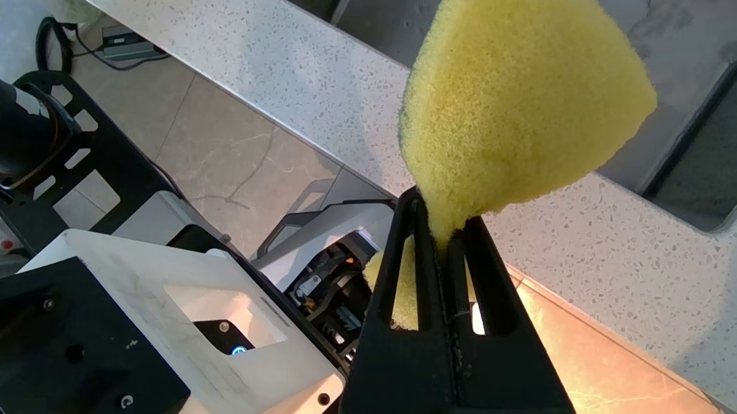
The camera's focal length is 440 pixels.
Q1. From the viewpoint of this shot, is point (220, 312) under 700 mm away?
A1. Yes

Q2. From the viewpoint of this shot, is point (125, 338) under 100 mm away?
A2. No

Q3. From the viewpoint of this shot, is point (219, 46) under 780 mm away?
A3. Yes

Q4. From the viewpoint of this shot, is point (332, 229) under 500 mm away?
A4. No

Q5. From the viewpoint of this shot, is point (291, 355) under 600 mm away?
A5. Yes

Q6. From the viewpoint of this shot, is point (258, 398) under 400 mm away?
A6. Yes

